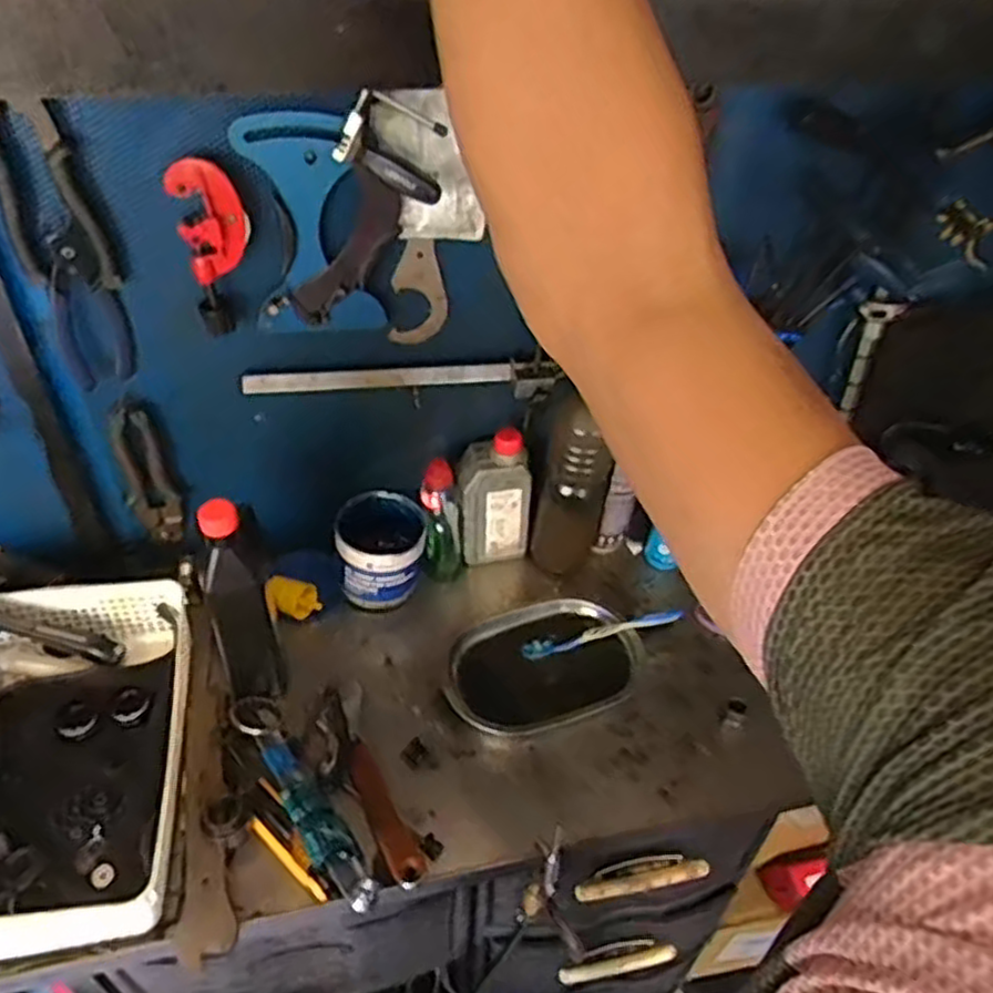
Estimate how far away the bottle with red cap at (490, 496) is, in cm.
92.0
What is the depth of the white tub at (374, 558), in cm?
91.2
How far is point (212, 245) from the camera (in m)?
0.663
